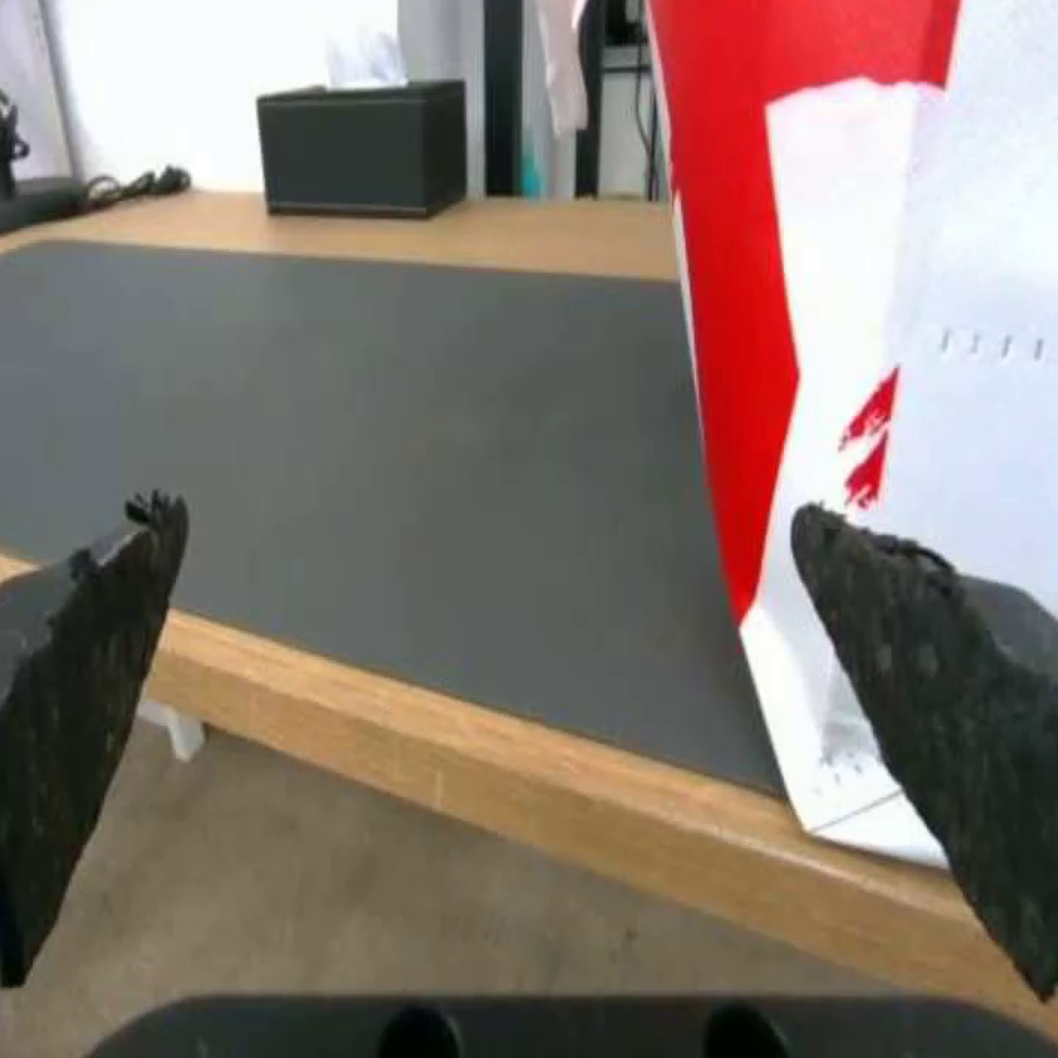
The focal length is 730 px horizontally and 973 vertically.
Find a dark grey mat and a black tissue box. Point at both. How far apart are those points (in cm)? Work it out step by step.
Dark grey mat: at (279, 404), depth ≈ 44.1 cm
Black tissue box: at (362, 148), depth ≈ 76.1 cm
Offset in the image plane ≈ 24.4 cm
Depth offset = 76.1 - 44.1 = 32.0 cm
Straight-line distance = √(offset in the image plane² + depth offset²) = √(24.4² + 32.0²) = 40.2 cm
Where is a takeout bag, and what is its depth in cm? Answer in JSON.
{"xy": [978, 285], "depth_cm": 16.3}
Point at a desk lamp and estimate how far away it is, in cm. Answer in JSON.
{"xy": [3, 164], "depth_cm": 89.1}
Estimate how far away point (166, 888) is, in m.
1.220
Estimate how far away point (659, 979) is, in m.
1.010
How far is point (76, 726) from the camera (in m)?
0.094
